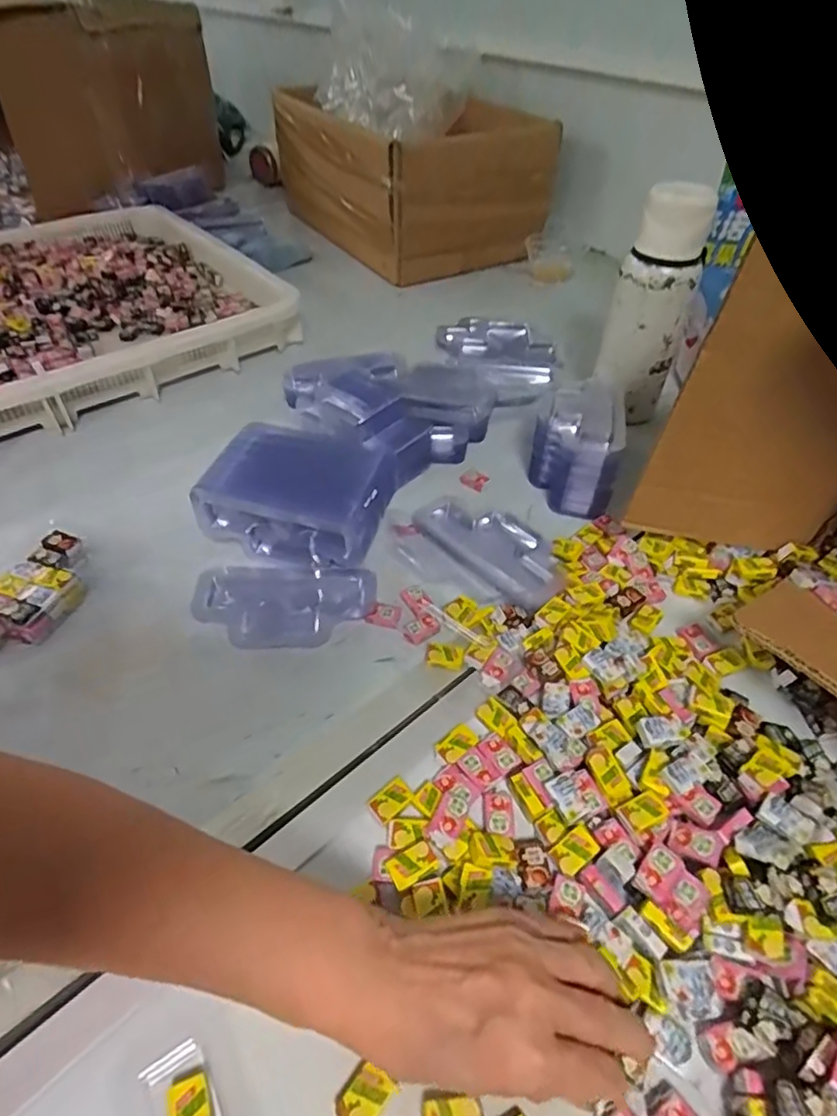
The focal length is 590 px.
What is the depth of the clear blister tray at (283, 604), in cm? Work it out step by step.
Edge pixels: (191, 606), (375, 606)
Physical size ~ 14.4 cm
Apparent size = 375 - 191 = 184 px
Distance = focal length * physical size / apparent size = 590 * 14.4 / 184 = 46.2 cm
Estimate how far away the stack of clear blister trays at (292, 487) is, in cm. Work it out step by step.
Edge pixels: (190, 494), (394, 494)
Physical size ~ 17.3 cm
Apparent size = 394 - 190 = 204 px
Distance = focal length * physical size / apparent size = 590 * 17.3 / 204 = 50.0 cm
